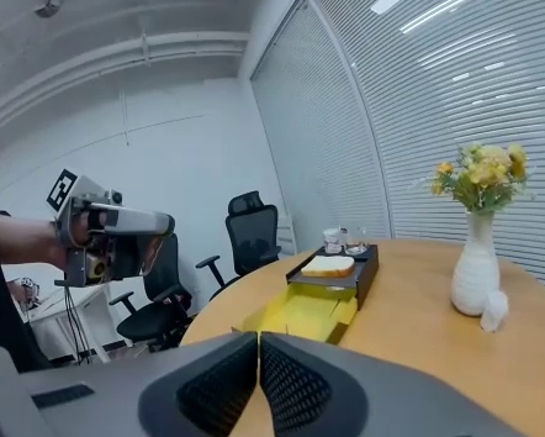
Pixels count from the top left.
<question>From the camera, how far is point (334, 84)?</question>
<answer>About 996 millimetres.</answer>
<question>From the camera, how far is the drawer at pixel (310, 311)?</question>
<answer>About 421 millimetres.</answer>
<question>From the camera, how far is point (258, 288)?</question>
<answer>About 635 millimetres.</answer>
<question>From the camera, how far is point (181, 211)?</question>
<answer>About 1728 millimetres.</answer>
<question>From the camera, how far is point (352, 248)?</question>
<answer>About 567 millimetres.</answer>
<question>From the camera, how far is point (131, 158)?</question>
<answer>About 1562 millimetres.</answer>
